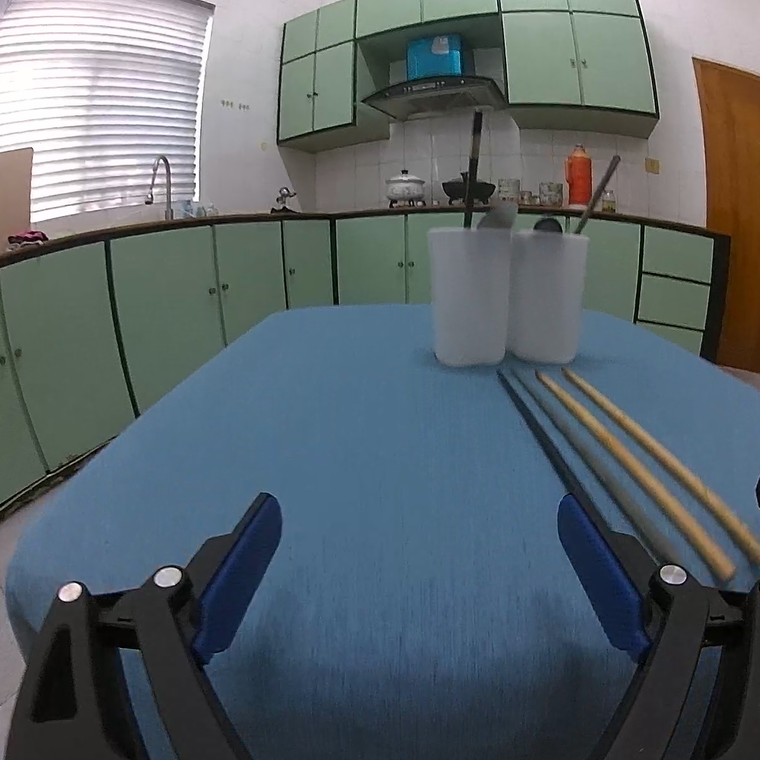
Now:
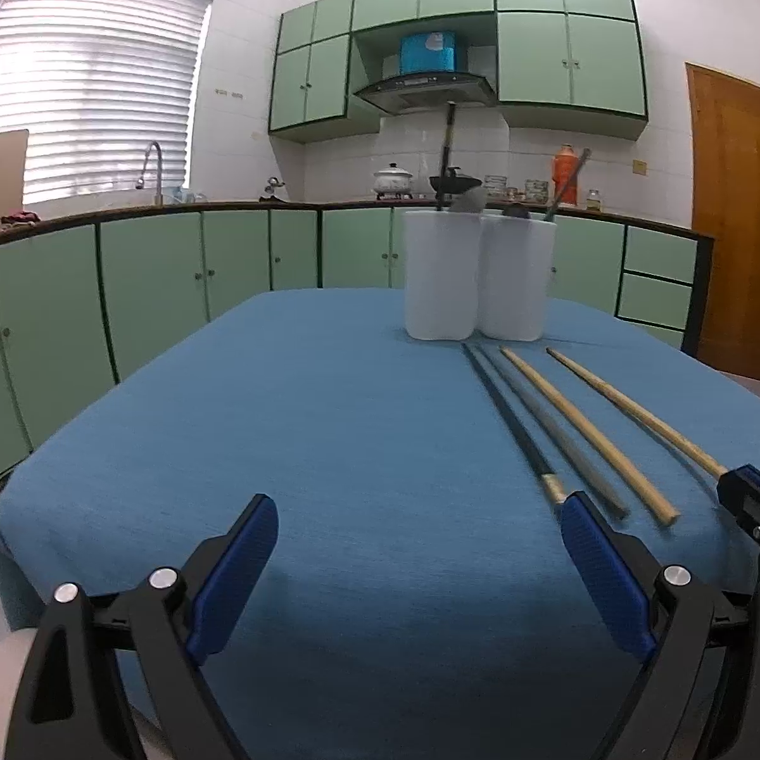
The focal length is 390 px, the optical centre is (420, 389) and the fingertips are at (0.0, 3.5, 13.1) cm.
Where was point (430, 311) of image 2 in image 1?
[461, 334]
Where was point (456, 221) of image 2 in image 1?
[485, 239]
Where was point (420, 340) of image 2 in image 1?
[451, 367]
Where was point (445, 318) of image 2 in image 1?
[476, 342]
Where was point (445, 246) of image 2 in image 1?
[475, 265]
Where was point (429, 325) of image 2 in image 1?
[459, 349]
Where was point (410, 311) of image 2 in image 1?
[439, 335]
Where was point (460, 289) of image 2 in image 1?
[493, 310]
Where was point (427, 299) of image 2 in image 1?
[457, 322]
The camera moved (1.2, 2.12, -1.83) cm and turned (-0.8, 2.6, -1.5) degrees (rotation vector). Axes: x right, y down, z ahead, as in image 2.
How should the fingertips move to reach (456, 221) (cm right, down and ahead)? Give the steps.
Match in image 1: (485, 239)
Lens distortion: too large to triangulate
Estimated depth ≈ 32.3 cm
Right of the camera ≈ 3.2 cm
Down from the camera ≈ -14.9 cm
Offset = (right, down, depth) - fingertips = (3.2, -14.9, 32.3) - (0.0, 3.5, 13.1) = (3.2, -18.4, 19.2) cm
Would closing now pinch that exact spot? no
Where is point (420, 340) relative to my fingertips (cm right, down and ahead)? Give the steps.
Match in image 1: (451, 367)
Lens distortion: small
Without the rotation = (451, 367) rotated by (0.8, -2.6, 1.5) degrees = (434, 362)
Shift in y = 362 - 340 = 22 px
Pixels from centre = 362 - 389 = -27 px
Depth = (focal length × move down - pixels from centre × move ahead) / shift = (390 × 2.12 - (-27) × (-1.83)) / 22 = (826.8 - 49.41) / 22 = 777.39 / 22 = 35.3 cm
Right of the camera = (x - centre x) × depth / focal length = (420 - 420) × 35.3 / 390 = 0.0 cm
Down from the camera = (y - centre y) × depth / focal length = (340 - 389) × 35.3 / 390 = -4.4 cm
Offset = (right, down, depth) - fingertips = (0.0, -4.4, 35.3) - (0.0, 3.5, 13.1) = (0.0, -7.9, 22.2) cm
Would closing now pinch that exact spot? no
